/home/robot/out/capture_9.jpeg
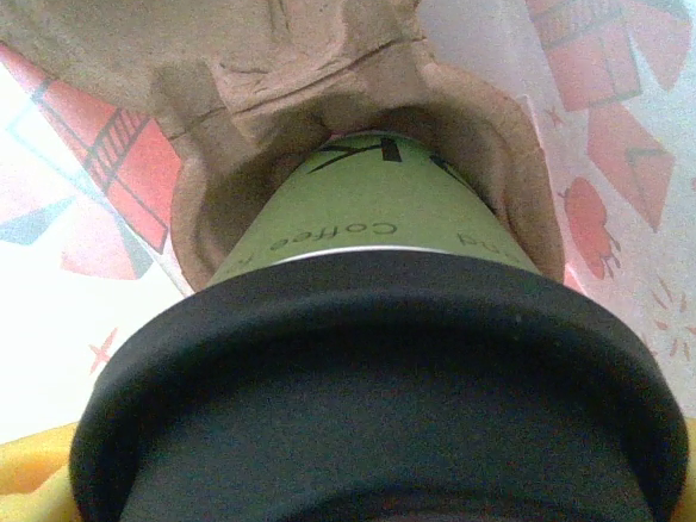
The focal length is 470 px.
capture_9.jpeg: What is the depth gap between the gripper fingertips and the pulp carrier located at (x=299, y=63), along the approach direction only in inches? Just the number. 2.1
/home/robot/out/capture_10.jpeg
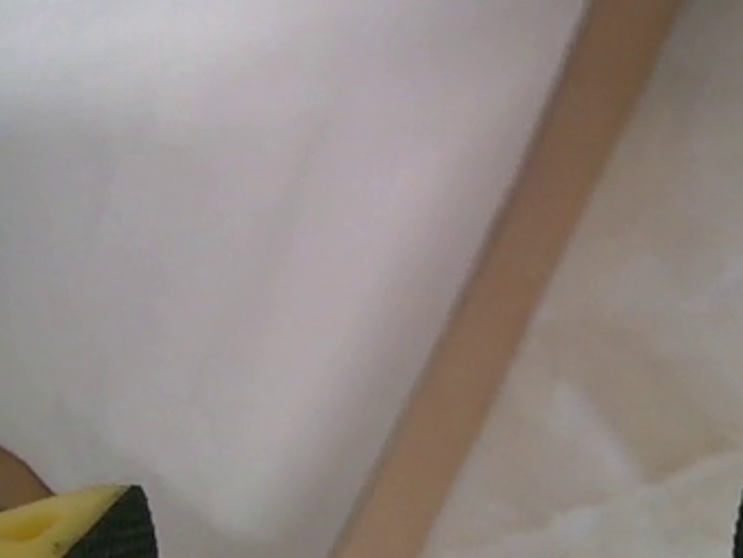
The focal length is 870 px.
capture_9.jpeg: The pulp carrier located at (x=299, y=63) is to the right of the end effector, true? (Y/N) N
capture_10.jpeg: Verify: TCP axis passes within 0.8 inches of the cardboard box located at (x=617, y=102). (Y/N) N
